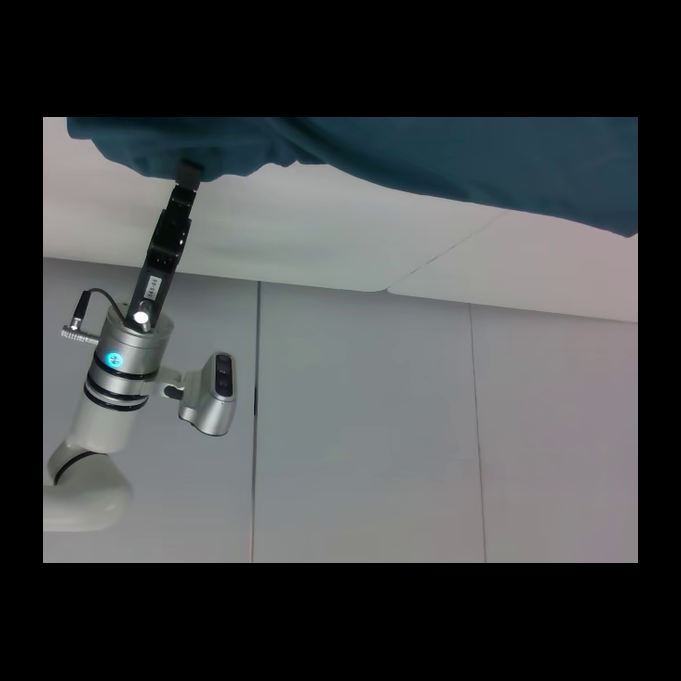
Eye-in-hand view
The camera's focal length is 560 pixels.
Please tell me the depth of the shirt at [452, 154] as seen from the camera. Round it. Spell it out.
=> Forty-eight centimetres.
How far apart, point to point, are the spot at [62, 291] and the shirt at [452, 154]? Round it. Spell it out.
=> Fifty-five centimetres.
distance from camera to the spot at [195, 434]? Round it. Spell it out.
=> Seventy-seven centimetres.
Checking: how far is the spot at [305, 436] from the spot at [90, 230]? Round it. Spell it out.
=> Thirty-nine centimetres.
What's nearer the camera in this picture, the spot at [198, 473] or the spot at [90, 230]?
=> The spot at [90, 230].
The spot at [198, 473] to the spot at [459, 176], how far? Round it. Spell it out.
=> Fifty centimetres.
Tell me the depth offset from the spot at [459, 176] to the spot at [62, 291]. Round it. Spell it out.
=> Twenty-five centimetres.
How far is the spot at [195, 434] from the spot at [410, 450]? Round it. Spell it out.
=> Thirty-two centimetres.
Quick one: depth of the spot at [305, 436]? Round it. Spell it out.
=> Eighty-two centimetres.
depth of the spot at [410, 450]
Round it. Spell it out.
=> Eighty-seven centimetres.
